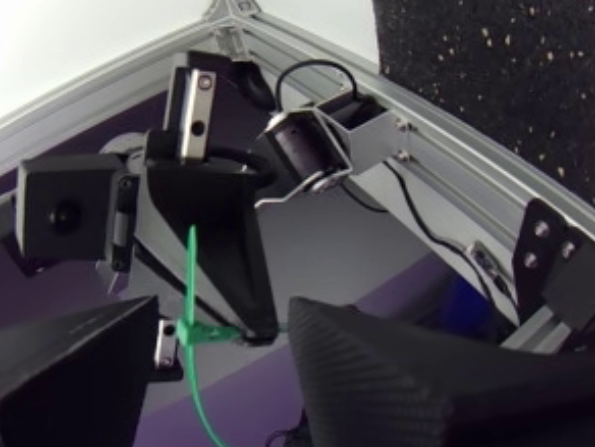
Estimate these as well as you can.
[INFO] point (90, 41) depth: 645 mm
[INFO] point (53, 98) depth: 620 mm
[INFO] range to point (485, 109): 366 mm
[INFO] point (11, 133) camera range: 611 mm
